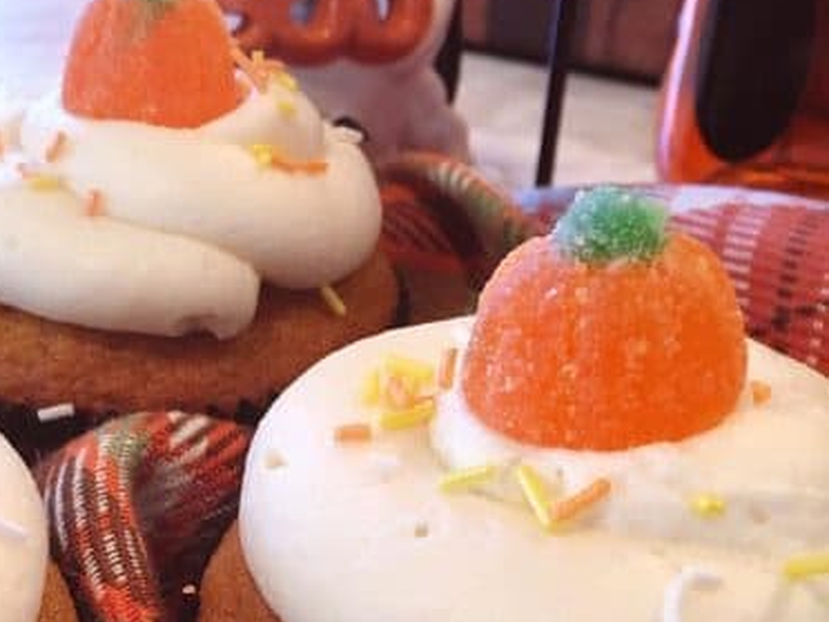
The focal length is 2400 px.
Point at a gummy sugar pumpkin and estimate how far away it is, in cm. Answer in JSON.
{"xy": [607, 333], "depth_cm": 25.0}
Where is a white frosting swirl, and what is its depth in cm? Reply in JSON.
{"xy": [148, 210], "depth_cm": 30.8}
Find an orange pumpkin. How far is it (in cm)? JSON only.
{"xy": [150, 47], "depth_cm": 31.3}
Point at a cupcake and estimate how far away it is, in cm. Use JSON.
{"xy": [134, 226], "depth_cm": 30.9}
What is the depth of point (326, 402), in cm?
27.2
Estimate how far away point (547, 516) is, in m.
0.248
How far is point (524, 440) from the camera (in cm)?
25.5
